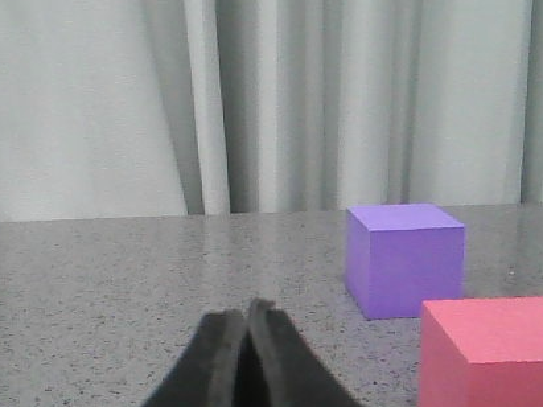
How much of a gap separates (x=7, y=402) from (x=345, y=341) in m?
0.189

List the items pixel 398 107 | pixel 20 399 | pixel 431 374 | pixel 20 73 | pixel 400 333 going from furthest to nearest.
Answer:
pixel 398 107
pixel 20 73
pixel 400 333
pixel 20 399
pixel 431 374

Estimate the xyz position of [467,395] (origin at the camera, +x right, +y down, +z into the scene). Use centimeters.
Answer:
(7.3, 7.2, 24.9)

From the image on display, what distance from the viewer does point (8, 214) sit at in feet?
2.167

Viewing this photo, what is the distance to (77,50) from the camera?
2.044 feet

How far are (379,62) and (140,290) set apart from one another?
1.129 ft

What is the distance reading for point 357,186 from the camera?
0.690 meters

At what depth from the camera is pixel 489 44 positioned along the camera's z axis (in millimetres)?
660

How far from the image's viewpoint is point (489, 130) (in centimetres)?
68.3

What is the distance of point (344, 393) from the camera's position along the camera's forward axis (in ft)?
0.286

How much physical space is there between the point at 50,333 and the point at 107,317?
0.038 m

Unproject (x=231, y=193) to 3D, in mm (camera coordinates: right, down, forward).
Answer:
(-43, -11, 697)

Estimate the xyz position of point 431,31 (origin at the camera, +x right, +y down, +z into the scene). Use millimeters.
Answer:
(163, -176, 674)

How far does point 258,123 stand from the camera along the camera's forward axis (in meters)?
0.670

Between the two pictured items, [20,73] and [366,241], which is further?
[20,73]

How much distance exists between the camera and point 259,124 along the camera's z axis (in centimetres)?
66.8

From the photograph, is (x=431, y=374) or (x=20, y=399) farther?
(x=20, y=399)

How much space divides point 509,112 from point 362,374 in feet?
1.381

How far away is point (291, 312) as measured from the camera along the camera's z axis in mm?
429

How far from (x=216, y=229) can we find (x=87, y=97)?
0.184m

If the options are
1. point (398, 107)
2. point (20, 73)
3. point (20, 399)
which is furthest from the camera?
point (398, 107)

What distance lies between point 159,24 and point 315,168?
22.1cm
